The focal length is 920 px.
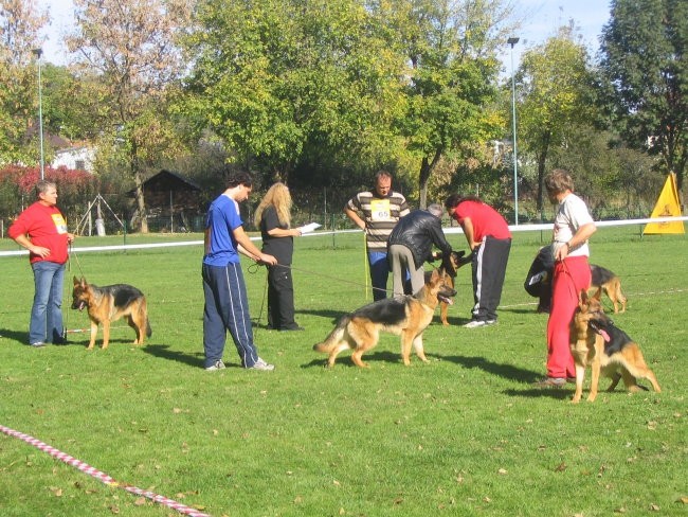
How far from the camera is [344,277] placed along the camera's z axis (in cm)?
2162

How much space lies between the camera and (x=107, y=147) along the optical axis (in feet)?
179

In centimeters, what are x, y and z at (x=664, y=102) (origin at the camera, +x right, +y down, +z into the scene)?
(1874, -914, 5400)

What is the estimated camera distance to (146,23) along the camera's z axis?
170 feet

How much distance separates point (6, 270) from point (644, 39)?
133ft

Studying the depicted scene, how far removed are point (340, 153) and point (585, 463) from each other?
48733 millimetres

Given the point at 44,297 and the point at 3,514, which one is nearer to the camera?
the point at 3,514

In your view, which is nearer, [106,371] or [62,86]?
[106,371]

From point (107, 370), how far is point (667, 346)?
20.3ft

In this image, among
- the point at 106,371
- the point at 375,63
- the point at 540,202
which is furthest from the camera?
the point at 540,202

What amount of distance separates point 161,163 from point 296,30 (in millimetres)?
16974

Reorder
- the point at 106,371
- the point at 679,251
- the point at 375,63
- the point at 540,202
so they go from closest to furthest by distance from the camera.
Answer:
1. the point at 106,371
2. the point at 679,251
3. the point at 375,63
4. the point at 540,202

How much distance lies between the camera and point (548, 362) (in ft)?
27.2

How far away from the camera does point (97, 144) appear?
54.8 m

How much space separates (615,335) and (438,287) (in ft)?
9.05

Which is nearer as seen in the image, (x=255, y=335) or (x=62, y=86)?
(x=255, y=335)

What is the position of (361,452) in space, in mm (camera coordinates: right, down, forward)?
(122, 1352, 6422)

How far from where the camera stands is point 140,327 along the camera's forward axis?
38.9 feet

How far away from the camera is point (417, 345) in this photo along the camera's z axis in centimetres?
1004

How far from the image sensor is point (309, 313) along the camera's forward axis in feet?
48.6

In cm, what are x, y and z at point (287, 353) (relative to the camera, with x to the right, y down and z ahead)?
(-67, 111, 1084)

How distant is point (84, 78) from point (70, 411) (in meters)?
48.1

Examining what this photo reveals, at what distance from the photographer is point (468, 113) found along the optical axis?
187 ft
